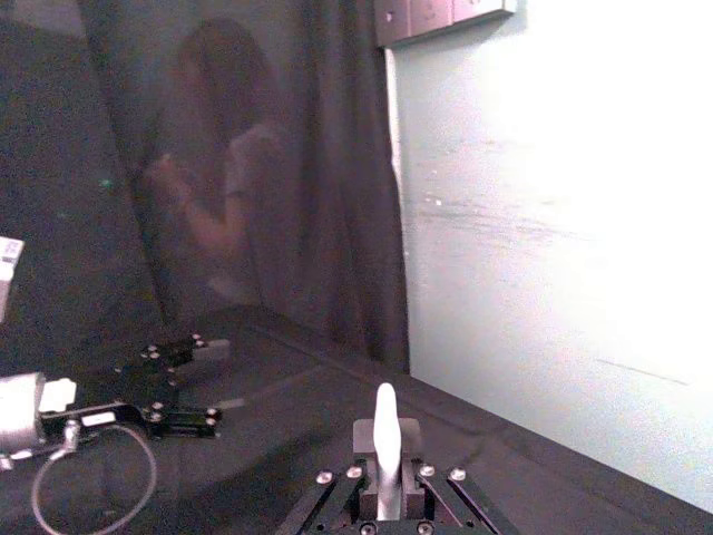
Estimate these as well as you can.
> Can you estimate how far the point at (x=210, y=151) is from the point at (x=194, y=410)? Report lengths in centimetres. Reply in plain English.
The straight-line distance between the point at (x=194, y=410) and the point at (x=210, y=151) is 56.1 cm.
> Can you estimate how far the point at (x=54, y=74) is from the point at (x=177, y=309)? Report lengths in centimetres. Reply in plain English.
The straight-line distance between the point at (x=177, y=309) and the point at (x=54, y=74) is 43.0 cm.
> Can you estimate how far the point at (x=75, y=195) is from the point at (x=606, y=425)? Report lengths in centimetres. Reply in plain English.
The straight-line distance between the point at (x=606, y=425) and the point at (x=75, y=195) is 93.5 cm.
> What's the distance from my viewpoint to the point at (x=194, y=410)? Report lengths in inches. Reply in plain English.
The point at (x=194, y=410) is at a depth of 14.2 in.
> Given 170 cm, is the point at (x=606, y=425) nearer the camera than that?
Yes
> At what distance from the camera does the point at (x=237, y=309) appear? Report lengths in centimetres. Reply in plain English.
From the lens, the point at (x=237, y=309) is about 89.0 cm away.
